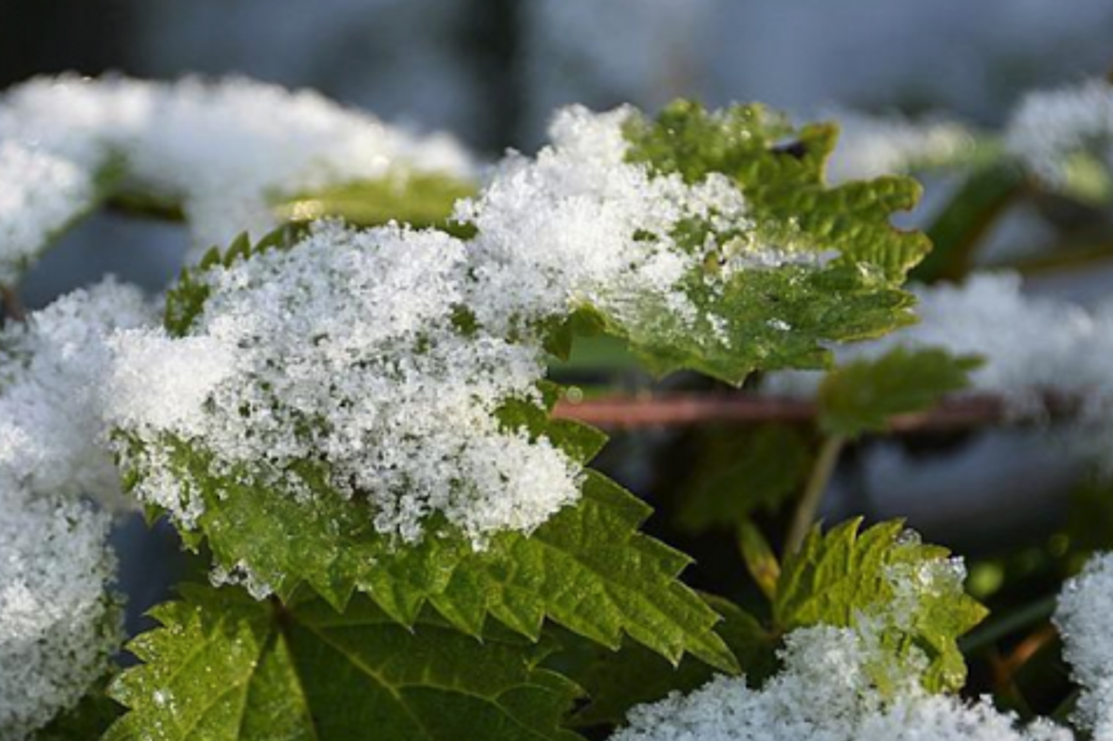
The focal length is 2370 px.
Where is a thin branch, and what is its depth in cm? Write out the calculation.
Position in the image: (798, 412)
Opposite edges: (555, 412), (1065, 412)
Size in pixels = 1065 − 555 = 510 px
True size ≈ 5.6 cm
Distance = focal length × true size / size in pixels = 2370 × 5.6 / 510 = 26.0 cm
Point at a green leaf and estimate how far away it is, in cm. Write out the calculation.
Position in the image: (457, 566)
Opposite edges: (199, 515), (714, 613)
Size in pixels = √((714 − 199)² + (613 − 515)²) = 524 px
True size ≈ 4.6 cm
Distance = focal length × true size / size in pixels = 2370 × 4.6 / 524 = 20.8 cm
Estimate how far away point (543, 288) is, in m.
0.22
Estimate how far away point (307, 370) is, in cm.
21.6
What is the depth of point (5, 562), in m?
0.22
